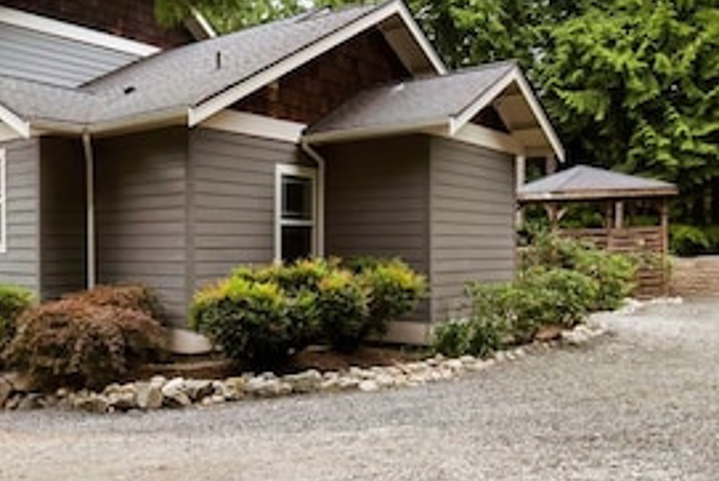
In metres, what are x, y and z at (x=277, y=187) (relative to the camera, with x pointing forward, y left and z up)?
(10.36, 1.16, 0.73)

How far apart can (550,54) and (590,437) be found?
20.4 meters

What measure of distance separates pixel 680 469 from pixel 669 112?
2051cm

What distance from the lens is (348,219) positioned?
11.1 meters

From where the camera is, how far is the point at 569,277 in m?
12.2

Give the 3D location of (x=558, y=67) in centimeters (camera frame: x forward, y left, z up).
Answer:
(2427, -548, 511)

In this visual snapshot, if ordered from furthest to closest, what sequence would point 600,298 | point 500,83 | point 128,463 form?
point 600,298 > point 500,83 > point 128,463

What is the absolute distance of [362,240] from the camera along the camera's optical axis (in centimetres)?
1095

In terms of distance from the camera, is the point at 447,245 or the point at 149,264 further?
the point at 447,245

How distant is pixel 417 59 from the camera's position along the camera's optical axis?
1305 centimetres

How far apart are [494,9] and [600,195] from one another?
7.37 m

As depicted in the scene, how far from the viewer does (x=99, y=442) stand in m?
6.15

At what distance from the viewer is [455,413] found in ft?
23.5

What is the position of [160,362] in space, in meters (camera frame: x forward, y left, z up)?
(8.72, 2.34, -1.43)

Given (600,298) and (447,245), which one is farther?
(600,298)

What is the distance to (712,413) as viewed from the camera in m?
7.30

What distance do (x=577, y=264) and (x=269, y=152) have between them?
25.0ft

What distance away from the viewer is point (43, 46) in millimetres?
12765

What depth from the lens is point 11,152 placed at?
936 cm

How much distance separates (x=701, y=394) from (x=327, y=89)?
5.94 m

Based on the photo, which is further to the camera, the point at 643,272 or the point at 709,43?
the point at 709,43

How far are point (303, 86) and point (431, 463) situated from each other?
6.67 metres

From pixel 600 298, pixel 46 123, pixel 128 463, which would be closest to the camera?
pixel 128 463
